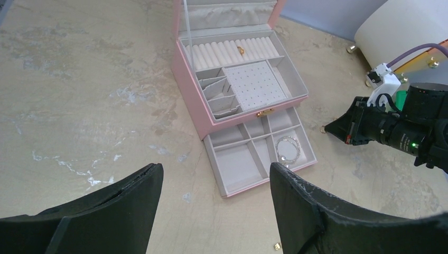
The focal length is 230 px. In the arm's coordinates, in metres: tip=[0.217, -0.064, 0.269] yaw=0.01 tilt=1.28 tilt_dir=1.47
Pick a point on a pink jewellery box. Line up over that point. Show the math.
Pink jewellery box: pixel (243, 88)
Going straight down, the gripper lands at: (167, 206)
Offset right in the image ≈ 0.107 m
Offset up in the image ≈ 0.204 m
Image right, in the arm's axes = (cos(yaw), sin(yaw)) = (cos(0.01), sin(0.01)) = (1.000, 0.010)
Image up, in the arm's axes = (-sin(yaw), cos(yaw)) = (-0.010, 1.000)
Move = offset right × image right + offset up × image up = 0.107 × (1.000, 0.010) + 0.204 × (-0.010, 1.000) = (0.105, 0.205) m
Target = tip + move = (0.217, -0.064) + (0.105, 0.205) = (0.322, 0.141) m
Length of the move = √(0.105² + 0.205²) = 0.230 m
Lined up already (within 0.02 m)? 0.230 ≥ 0.02, so no
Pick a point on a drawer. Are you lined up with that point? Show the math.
Drawer: pixel (240, 145)
Going straight down, the gripper lands at: (167, 206)
Offset right in the image ≈ 0.127 m
Offset up in the image ≈ 0.119 m
Image right, in the arm's axes = (cos(yaw), sin(yaw)) = (cos(0.01), sin(0.01)) = (1.000, 0.010)
Image up, in the arm's axes = (-sin(yaw), cos(yaw)) = (-0.010, 1.000)
Move = offset right × image right + offset up × image up = 0.127 × (1.000, 0.010) + 0.119 × (-0.010, 1.000) = (0.126, 0.120) m
Target = tip + move = (0.217, -0.064) + (0.126, 0.120) = (0.343, 0.056) m
Length of the move = √(0.126² + 0.120²) = 0.174 m
Lined up (within 0.02 m)? 0.174 ≥ 0.02, so no
